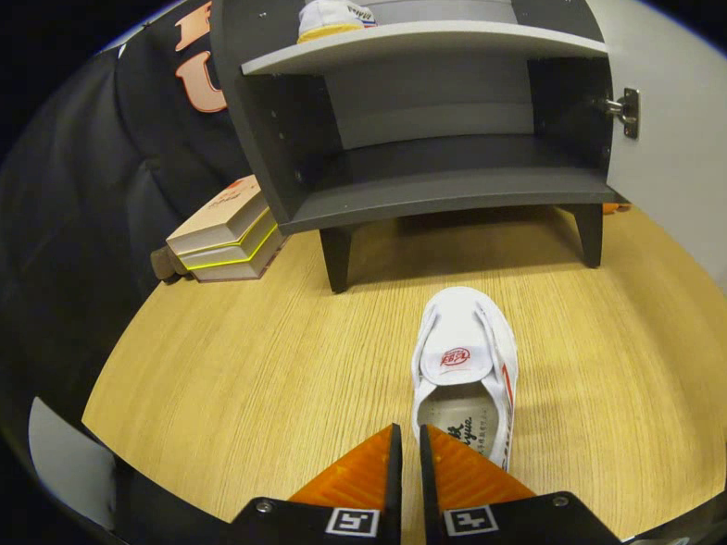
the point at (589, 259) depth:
11 in
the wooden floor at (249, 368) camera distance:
12 in
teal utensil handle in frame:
nope
